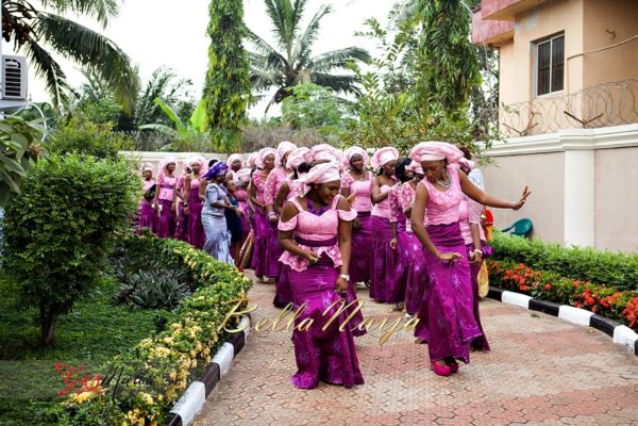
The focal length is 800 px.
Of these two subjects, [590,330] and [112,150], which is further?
[112,150]

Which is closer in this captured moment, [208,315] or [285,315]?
[208,315]

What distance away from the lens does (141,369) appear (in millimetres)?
5332

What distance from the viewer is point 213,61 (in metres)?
24.8

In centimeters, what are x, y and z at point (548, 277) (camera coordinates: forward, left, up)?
(1019, -291, -82)

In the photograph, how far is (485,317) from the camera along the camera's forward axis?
30.7 ft

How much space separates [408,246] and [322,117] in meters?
22.5

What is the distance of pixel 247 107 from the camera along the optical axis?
25250 mm

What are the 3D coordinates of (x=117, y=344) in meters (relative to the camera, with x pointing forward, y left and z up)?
(7.30, 1.83, -1.20)

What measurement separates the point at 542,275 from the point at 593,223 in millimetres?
2915

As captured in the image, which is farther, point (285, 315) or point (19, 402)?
point (285, 315)

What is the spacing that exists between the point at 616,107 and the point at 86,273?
469 inches

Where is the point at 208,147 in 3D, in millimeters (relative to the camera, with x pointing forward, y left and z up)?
(26578, 3649, 2168)

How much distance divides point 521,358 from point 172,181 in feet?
33.0

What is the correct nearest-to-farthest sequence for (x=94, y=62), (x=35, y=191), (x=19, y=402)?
(x=19, y=402) < (x=35, y=191) < (x=94, y=62)

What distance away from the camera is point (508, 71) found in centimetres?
1958

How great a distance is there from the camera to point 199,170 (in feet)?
45.5

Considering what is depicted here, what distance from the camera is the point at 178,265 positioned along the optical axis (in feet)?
36.2

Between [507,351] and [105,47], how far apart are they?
13122 mm

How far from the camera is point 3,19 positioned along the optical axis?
14.9 meters

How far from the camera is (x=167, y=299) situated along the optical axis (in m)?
9.31

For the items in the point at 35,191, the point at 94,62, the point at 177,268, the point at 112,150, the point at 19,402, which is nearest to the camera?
the point at 19,402

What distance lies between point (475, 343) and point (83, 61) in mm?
13036
